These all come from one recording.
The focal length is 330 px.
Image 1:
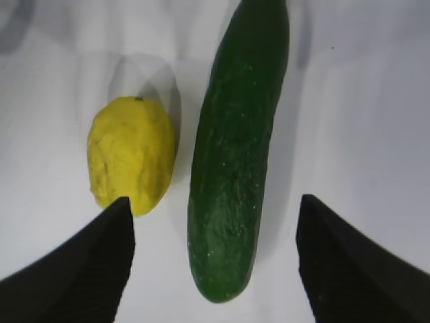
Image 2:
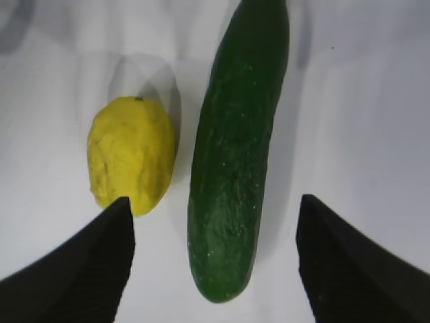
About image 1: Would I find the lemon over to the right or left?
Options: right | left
left
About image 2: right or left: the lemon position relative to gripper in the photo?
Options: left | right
left
